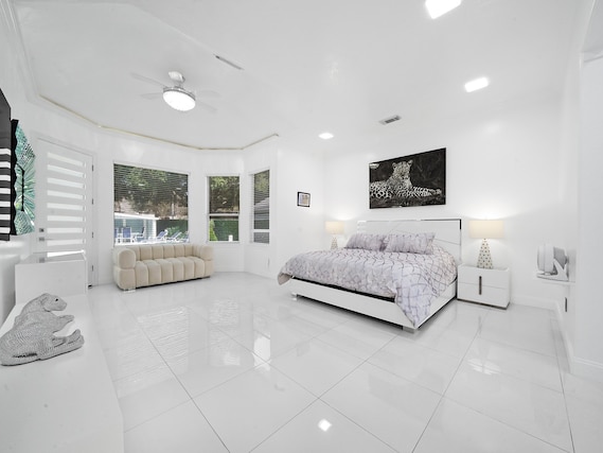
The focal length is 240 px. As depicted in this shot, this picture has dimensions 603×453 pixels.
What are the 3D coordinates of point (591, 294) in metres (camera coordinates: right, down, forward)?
(2.05, 0.48, 1.59)

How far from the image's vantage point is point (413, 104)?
3.34 meters

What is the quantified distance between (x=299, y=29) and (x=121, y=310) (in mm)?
3721

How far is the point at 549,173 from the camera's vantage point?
9.71 feet

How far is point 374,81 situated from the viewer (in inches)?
111

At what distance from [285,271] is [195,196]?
3223 millimetres

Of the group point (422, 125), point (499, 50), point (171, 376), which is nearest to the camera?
point (171, 376)

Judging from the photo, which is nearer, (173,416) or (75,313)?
(173,416)

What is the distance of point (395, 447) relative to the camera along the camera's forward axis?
116 cm

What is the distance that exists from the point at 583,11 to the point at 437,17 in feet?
3.30

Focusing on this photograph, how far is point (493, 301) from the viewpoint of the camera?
3020 mm

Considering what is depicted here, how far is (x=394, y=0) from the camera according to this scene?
179cm

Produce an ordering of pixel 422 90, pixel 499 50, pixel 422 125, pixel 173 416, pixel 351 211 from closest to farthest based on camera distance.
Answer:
1. pixel 173 416
2. pixel 499 50
3. pixel 422 90
4. pixel 422 125
5. pixel 351 211

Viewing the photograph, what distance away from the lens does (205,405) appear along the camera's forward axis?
1.48 m

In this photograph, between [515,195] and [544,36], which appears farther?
[515,195]

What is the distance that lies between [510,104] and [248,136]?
430 centimetres

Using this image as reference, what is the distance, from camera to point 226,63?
2.62 m

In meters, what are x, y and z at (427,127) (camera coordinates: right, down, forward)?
(2.19, -1.70, 4.05)

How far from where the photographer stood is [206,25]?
211cm

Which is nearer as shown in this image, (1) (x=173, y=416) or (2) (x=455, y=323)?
(1) (x=173, y=416)

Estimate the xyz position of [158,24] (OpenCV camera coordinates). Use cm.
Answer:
(-123, -175, 216)

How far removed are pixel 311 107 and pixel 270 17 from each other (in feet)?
5.24

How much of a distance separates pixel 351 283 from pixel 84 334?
2.30 metres
